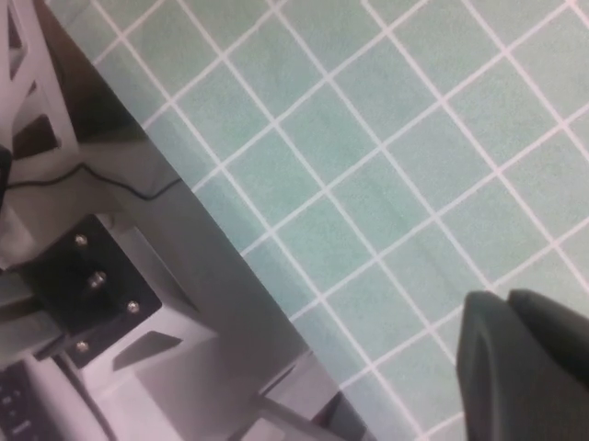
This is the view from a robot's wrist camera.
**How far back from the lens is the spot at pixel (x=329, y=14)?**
307mm

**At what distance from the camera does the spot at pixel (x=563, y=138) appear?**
292mm

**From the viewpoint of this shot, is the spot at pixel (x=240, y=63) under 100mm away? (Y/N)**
N

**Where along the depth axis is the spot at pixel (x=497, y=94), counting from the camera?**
295mm

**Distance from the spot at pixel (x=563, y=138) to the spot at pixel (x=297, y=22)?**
155mm

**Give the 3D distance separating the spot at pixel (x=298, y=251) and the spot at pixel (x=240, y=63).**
112mm

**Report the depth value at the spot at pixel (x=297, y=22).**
310mm

